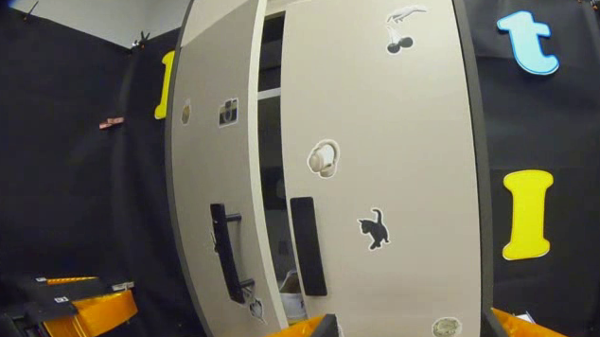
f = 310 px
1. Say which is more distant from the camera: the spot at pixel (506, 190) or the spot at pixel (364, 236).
The spot at pixel (506, 190)
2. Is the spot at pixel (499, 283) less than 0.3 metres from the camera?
No
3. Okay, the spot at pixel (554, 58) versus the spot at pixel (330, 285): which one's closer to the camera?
The spot at pixel (330, 285)
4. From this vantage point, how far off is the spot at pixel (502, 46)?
Approx. 0.750 metres
